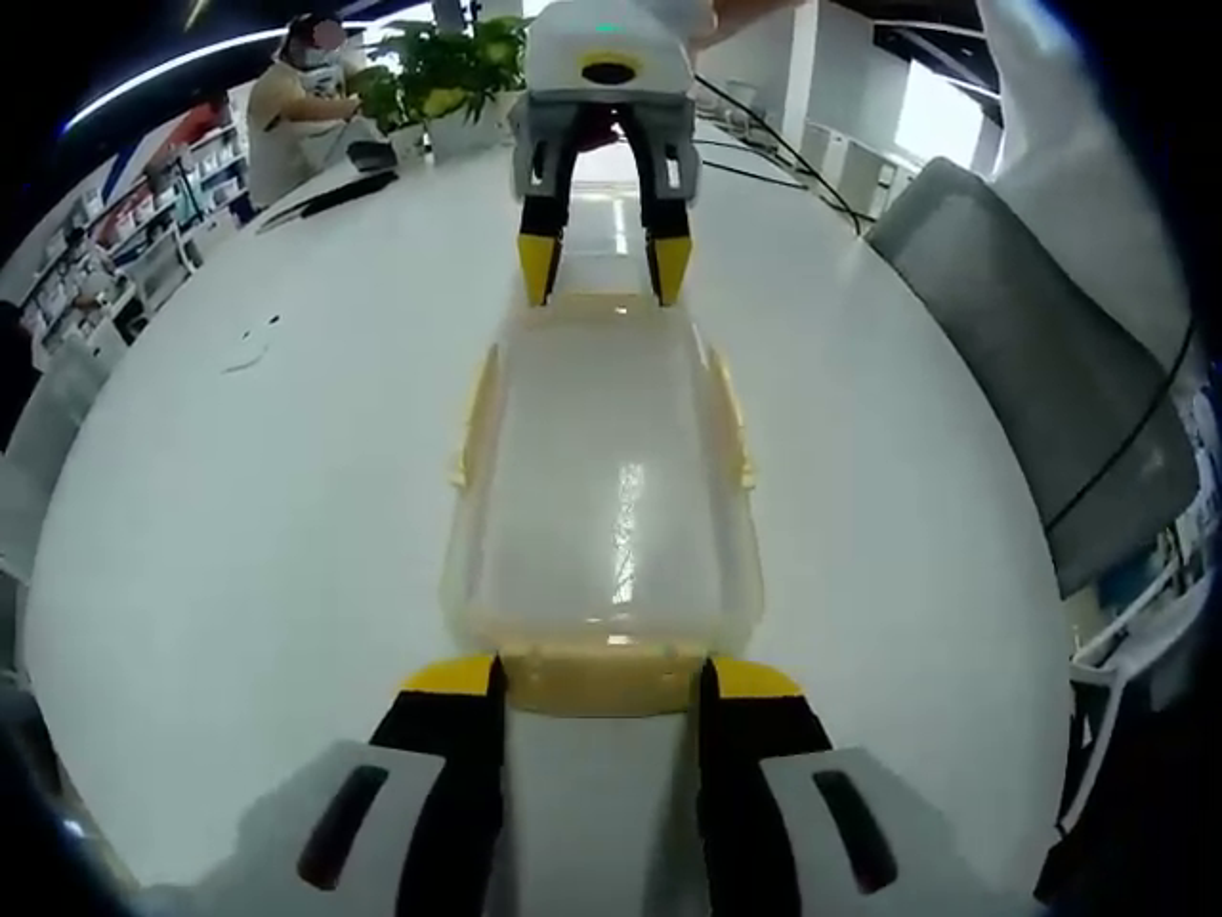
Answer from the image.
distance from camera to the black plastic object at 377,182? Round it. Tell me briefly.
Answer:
Close to 0.44 metres.
